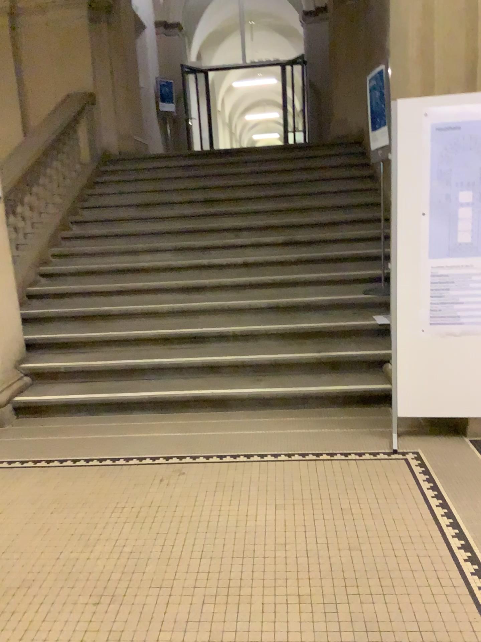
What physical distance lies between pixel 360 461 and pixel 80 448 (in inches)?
67.0

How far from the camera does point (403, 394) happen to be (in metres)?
3.19

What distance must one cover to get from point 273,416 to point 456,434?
1.17 metres

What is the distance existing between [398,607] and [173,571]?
0.87m

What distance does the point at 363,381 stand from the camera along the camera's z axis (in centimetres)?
382

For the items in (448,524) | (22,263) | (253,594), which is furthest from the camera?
(22,263)

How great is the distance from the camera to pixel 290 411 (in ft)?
12.3

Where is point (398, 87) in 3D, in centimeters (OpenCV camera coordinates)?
(98, -139, 330)

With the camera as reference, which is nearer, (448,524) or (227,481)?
(448,524)

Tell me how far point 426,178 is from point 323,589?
6.95ft

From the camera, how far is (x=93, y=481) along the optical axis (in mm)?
2895

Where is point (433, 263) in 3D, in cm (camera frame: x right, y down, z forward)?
(109, -28, 300)

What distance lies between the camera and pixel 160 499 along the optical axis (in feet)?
8.87

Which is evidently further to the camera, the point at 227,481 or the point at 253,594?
the point at 227,481

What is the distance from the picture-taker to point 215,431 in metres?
3.48

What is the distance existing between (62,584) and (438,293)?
237 centimetres

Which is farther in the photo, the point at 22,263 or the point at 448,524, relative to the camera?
the point at 22,263

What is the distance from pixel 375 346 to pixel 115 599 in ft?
9.08

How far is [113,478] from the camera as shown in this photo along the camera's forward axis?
291cm

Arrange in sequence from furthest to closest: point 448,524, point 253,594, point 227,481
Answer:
point 227,481 > point 448,524 > point 253,594

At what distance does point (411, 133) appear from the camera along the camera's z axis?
291cm

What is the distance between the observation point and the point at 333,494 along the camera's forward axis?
2.65m

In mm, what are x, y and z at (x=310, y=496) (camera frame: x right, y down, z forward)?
(351, 900, 2637)
